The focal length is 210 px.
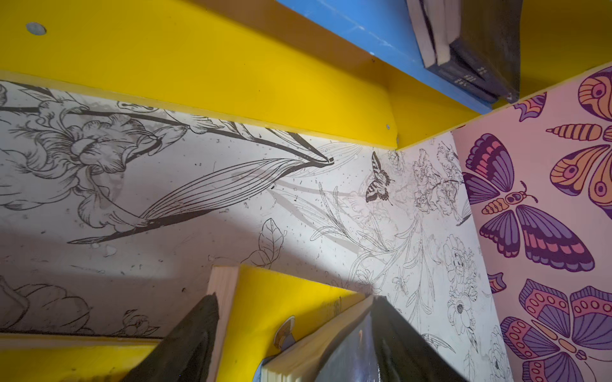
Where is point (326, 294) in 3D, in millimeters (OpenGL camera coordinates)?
(28, -88, -188)

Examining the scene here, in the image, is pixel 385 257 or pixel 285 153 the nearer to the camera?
pixel 285 153

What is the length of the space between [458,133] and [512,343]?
0.508m

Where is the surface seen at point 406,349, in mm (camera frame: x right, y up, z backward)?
(35, -47, -66)

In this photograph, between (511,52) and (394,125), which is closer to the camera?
(511,52)

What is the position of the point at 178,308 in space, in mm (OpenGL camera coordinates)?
(-93, -92, -172)

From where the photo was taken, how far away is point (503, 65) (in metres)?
0.230

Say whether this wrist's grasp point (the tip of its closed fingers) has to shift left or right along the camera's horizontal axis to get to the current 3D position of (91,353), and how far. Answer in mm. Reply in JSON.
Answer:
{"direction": "left", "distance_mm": 102}

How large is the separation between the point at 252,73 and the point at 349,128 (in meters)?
0.160

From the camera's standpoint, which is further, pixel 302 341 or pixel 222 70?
pixel 222 70

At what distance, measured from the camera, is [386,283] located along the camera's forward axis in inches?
12.21

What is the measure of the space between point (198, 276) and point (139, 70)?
0.574 ft

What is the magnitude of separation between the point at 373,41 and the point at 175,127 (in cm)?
18.2

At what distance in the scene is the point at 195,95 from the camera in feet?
0.690

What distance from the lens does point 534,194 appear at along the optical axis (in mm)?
492

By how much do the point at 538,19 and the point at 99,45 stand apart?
1.540ft

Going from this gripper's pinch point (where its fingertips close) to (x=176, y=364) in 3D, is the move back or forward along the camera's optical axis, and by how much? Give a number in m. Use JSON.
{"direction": "back", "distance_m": 0.031}

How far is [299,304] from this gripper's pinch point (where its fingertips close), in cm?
6.8

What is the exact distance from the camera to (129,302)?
0.517ft

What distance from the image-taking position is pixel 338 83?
0.338m

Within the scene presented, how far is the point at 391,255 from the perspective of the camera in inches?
13.01

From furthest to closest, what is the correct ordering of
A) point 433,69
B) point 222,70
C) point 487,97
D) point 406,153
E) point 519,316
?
1. point 519,316
2. point 406,153
3. point 487,97
4. point 222,70
5. point 433,69

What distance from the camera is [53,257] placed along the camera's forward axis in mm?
142

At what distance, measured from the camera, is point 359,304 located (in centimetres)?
23.0

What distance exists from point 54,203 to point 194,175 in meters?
0.092

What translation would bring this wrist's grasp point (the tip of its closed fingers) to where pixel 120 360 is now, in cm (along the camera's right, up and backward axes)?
(-9.1, -3.6, -2.0)

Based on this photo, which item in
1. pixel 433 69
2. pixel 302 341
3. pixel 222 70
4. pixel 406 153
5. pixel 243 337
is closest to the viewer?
pixel 243 337
